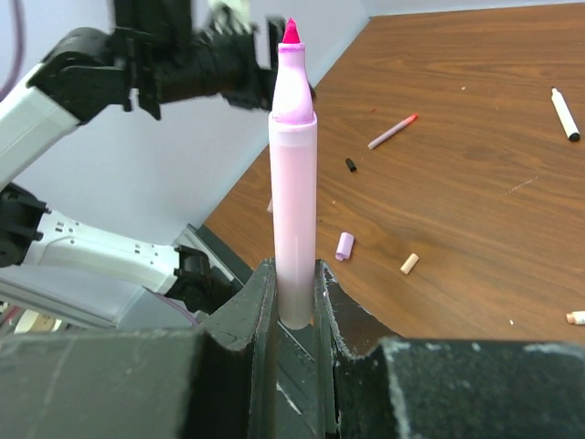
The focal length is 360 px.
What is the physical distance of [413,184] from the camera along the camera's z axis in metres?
0.591

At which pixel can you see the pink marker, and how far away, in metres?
(292, 183), 0.108 metres

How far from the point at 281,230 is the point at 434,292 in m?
0.419

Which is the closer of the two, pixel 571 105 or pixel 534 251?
pixel 534 251

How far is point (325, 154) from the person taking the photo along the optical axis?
29.64 inches

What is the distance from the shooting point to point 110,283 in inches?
32.52

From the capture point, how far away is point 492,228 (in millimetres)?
482

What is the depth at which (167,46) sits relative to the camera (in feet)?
1.082

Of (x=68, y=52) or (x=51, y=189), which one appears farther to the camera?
(x=51, y=189)

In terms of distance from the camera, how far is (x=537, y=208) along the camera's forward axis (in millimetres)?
462

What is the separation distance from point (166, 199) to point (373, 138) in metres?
0.483

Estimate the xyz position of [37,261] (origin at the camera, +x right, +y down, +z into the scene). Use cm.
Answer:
(-33.9, 4.6, 45.8)

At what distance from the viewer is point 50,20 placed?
0.592 metres

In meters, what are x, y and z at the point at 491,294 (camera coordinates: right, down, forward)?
(0.237, 0.086, 0.441)

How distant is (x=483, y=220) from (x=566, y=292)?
13.4 centimetres

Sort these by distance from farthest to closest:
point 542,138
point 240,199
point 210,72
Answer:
point 240,199, point 542,138, point 210,72

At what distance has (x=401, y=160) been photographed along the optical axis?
0.630 metres

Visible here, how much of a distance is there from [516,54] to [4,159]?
75.2 centimetres
